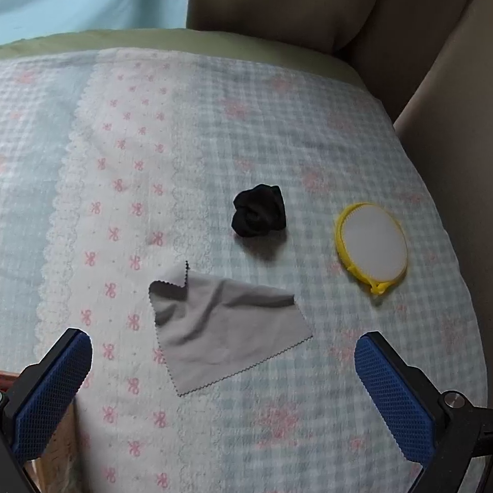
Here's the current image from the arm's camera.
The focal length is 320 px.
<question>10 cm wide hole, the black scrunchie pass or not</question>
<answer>yes</answer>
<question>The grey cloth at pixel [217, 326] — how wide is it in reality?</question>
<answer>Approximately 13.8 cm.</answer>
